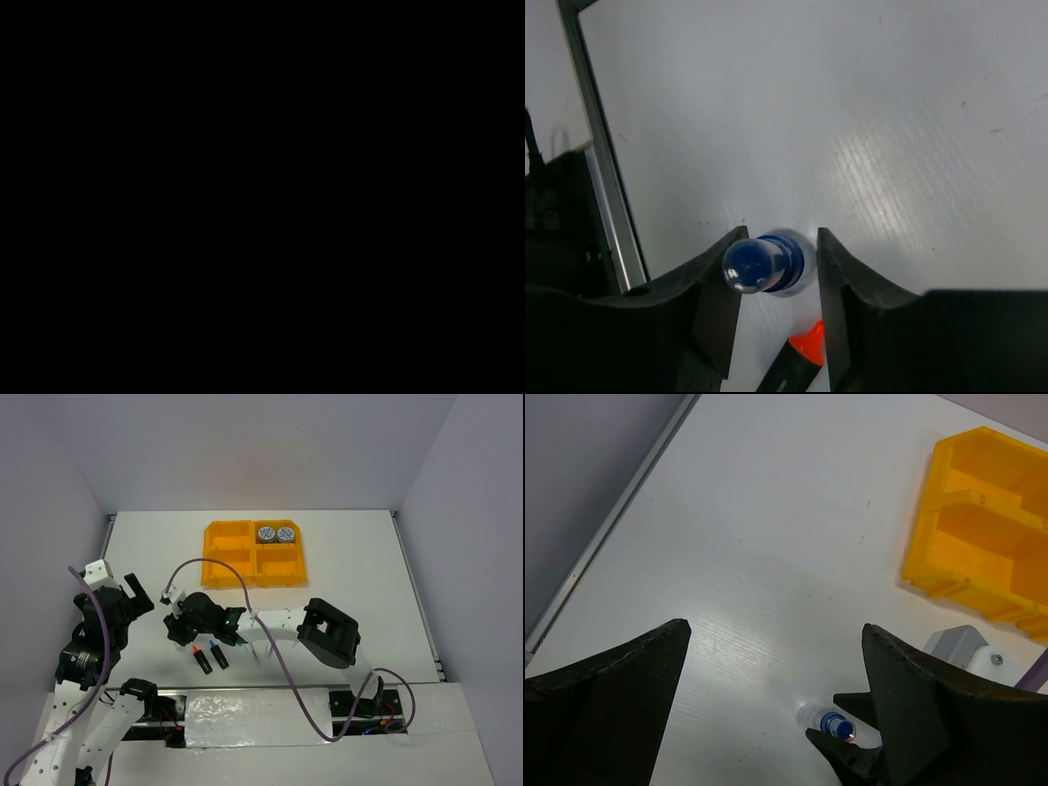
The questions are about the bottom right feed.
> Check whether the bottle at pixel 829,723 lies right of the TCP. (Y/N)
Y.
